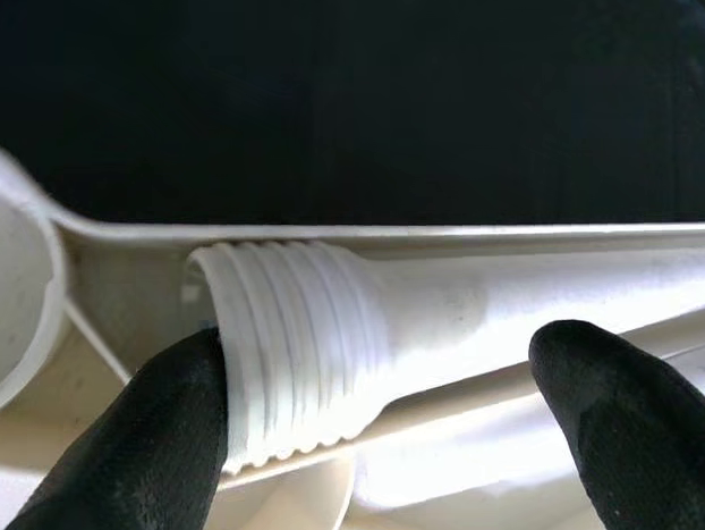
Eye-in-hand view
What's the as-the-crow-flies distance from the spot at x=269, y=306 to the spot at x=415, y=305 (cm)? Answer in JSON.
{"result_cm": 4}

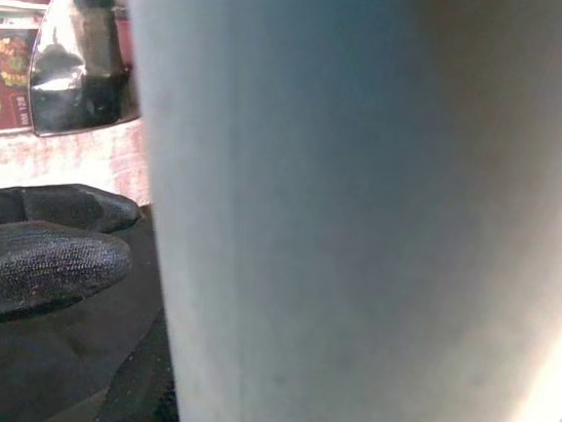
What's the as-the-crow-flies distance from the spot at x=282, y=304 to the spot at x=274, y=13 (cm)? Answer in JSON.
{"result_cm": 3}

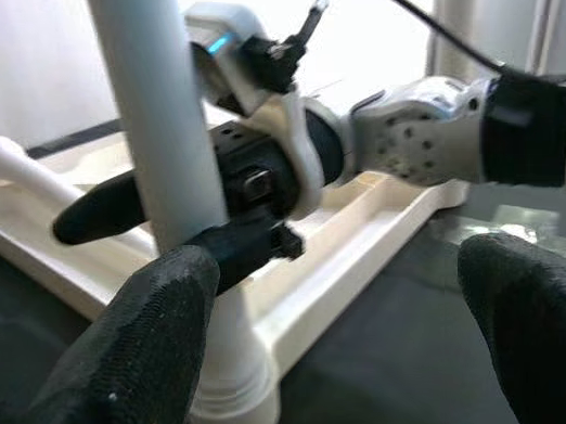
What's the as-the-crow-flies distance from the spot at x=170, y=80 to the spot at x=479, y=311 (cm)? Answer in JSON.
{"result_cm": 14}

